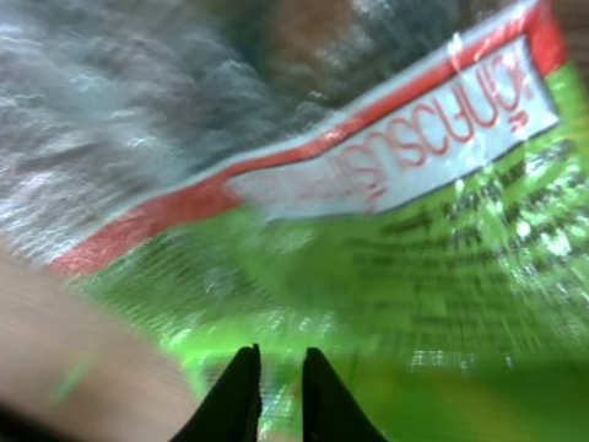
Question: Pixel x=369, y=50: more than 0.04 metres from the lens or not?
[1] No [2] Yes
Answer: [2]

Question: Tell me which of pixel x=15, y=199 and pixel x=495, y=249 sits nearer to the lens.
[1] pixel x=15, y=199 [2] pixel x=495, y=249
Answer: [2]

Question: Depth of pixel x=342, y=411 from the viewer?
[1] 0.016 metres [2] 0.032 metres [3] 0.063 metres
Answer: [3]

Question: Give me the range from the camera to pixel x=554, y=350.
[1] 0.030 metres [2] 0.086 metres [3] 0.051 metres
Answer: [2]

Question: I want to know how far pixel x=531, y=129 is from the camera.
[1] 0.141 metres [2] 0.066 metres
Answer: [2]

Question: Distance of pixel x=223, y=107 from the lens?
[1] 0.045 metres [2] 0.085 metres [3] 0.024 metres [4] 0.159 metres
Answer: [2]

